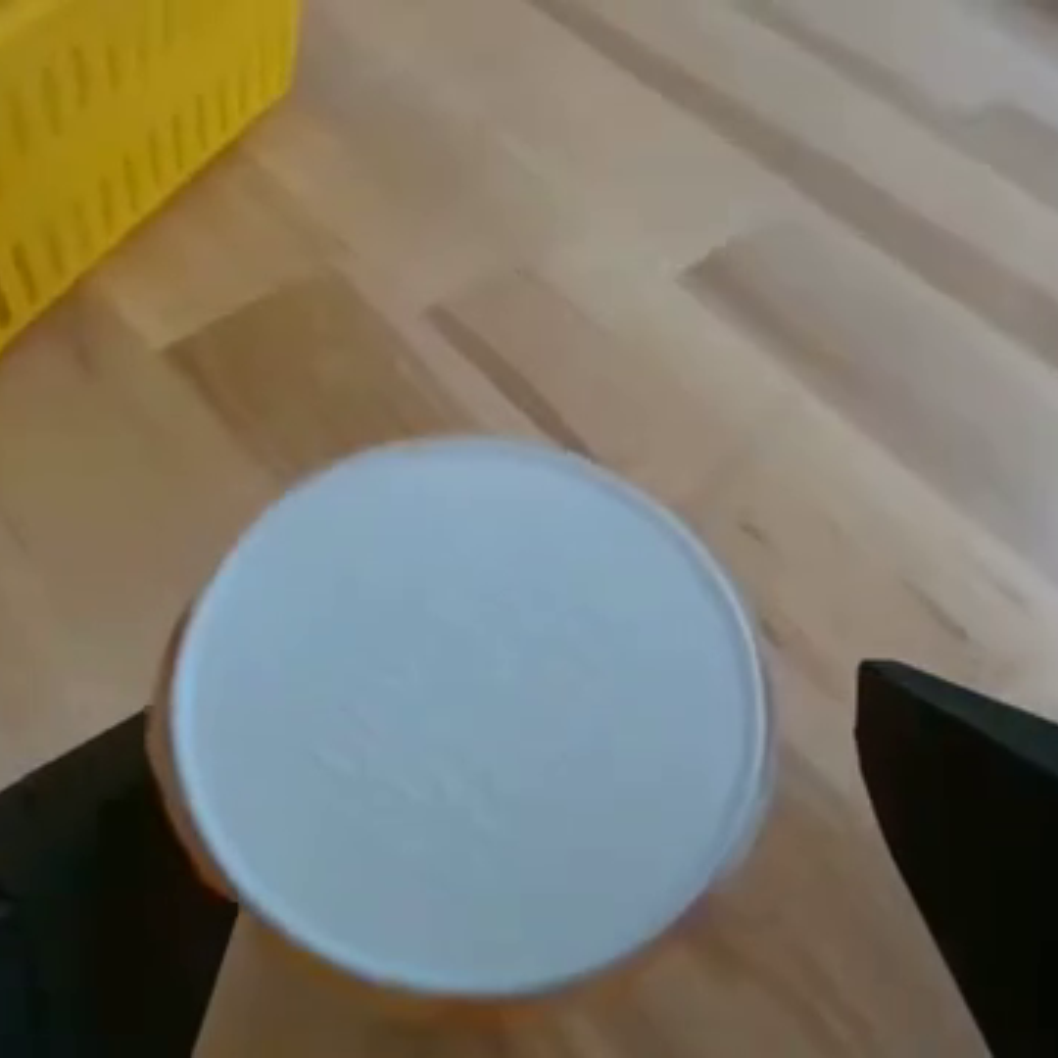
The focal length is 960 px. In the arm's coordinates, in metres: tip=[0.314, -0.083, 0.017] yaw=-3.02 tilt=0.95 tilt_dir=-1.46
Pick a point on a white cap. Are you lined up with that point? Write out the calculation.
White cap: at (468, 695)
Where the gripper would land, going straight down: (583, 695)
Offset right in the image ≈ -0.013 m
Offset up in the image ≈ -0.017 m
Image right, in the arm's axes = (cos(yaw), sin(yaw)) = (cos(-3.02), sin(-3.02)) = (-0.993, -0.121)
Image up, in the arm's axes = (-sin(yaw), cos(yaw)) = (0.121, -0.993)
Move = offset right * image right + offset up * image up = -0.013 * (-0.993, -0.121) + (-0.017) * (0.121, -0.993) = (0.011, 0.018) m
Target = tip + move = (0.314, -0.083) + (0.011, 0.018) = (0.325, -0.065) m
Distance to move = sqrt(0.011^2 + 0.018^2) = 0.021 m
Lined up (within 0.02 m)? 0.021 >= 0.02, so no
